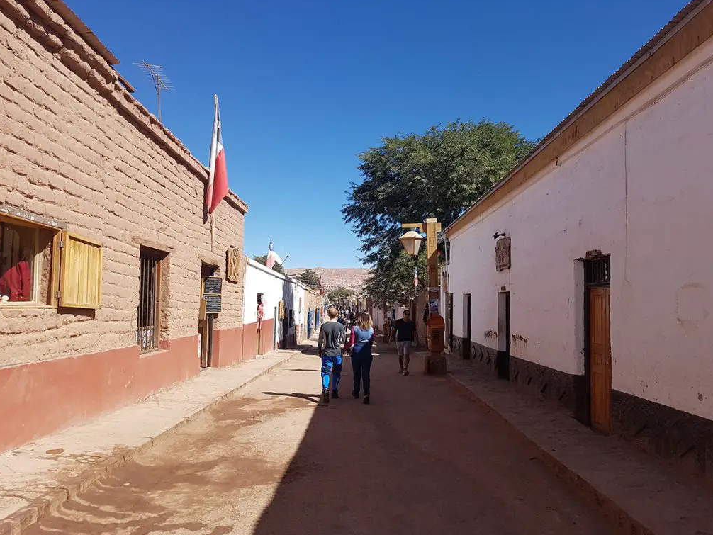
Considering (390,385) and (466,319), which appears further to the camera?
(466,319)

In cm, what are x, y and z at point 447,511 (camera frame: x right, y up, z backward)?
(72, -192, -445)

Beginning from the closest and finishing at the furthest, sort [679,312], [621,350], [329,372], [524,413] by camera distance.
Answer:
1. [679,312]
2. [621,350]
3. [524,413]
4. [329,372]

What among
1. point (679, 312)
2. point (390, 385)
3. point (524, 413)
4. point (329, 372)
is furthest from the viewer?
point (390, 385)

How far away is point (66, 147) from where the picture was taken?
6610mm

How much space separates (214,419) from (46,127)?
4.46m

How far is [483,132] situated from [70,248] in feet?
73.0

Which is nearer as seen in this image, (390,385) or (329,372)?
(329,372)

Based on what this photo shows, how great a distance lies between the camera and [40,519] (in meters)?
4.09

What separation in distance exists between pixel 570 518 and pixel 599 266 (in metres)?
3.93

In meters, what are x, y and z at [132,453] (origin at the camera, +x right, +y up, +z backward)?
(-2.30, -1.91, -5.85)

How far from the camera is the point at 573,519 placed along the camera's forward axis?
14.2 ft

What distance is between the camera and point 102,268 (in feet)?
24.6

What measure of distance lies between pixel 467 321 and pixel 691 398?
1157 centimetres

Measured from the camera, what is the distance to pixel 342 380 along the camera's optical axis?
526 inches

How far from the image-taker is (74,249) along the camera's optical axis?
6.64 meters

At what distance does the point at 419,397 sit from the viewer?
10.7m

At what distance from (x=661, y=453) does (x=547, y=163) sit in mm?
5058

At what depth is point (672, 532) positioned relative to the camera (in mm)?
3729

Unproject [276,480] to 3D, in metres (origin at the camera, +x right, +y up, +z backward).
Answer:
(-0.74, -1.96, -5.23)

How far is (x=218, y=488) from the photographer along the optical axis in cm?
498

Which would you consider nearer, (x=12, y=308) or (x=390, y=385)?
(x=12, y=308)

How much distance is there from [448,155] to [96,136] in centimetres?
1868
